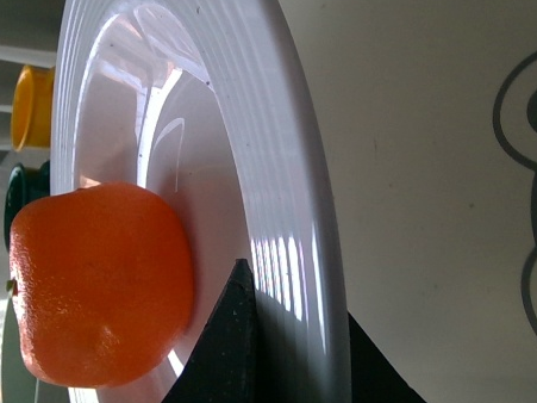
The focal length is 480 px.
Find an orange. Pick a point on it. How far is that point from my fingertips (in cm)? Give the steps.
Where the fingertips would meet: at (274, 273), depth ≈ 10.0 cm
Orange: at (100, 259), depth ≈ 14.6 cm
Forward = object depth − fingertip depth = 14.6 − 10.0 = 4.6 cm
Right of the fingertips ≈ -5.0 cm
Down from the fingertips ≈ 0.6 cm
Straight-line distance = √(forward² + right² + down²) = √(4.6² + (-5.0)² + 0.6²) = 6.8 cm
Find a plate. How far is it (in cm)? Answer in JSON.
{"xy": [182, 100], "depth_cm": 16.7}
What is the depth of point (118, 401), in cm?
18.3
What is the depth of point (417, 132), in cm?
15.8
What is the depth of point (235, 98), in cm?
8.3
